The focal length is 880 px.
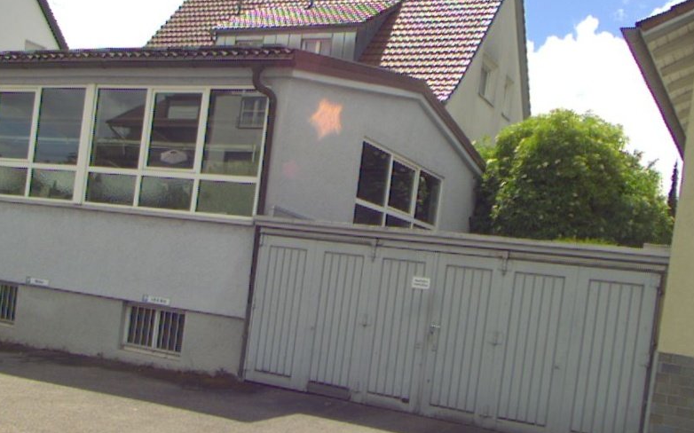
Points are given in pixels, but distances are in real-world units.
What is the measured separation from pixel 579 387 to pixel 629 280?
4.04ft

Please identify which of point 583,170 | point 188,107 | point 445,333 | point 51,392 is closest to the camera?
point 51,392

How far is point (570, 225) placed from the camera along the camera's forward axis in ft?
59.4

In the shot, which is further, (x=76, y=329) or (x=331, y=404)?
(x=76, y=329)

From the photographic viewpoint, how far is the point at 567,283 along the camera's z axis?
10.00 meters

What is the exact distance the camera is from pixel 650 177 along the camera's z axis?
1903 cm

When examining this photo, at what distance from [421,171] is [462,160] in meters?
2.17

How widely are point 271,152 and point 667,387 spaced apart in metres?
5.79

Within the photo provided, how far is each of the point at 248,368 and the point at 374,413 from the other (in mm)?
2013

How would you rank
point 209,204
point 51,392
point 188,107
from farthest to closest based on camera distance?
point 188,107, point 209,204, point 51,392

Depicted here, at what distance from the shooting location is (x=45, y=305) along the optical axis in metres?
13.7

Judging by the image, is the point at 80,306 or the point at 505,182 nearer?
the point at 80,306

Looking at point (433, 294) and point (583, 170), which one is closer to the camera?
point (433, 294)

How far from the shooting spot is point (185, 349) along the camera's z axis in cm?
1248

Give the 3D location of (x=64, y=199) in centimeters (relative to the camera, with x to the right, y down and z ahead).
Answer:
(-461, -27, 1401)

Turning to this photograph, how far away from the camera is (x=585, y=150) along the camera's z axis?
59.7ft

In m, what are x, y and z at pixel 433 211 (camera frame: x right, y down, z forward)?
(1.71, -0.08, 18.01)

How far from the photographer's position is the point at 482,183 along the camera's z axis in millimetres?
19570

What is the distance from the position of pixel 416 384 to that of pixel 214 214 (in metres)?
3.93

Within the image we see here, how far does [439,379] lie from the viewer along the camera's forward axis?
412 inches

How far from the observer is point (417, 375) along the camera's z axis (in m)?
10.6

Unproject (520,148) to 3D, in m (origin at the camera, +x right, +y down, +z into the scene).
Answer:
(3.58, -1.32, 18.94)

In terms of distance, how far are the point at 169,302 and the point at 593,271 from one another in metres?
6.03
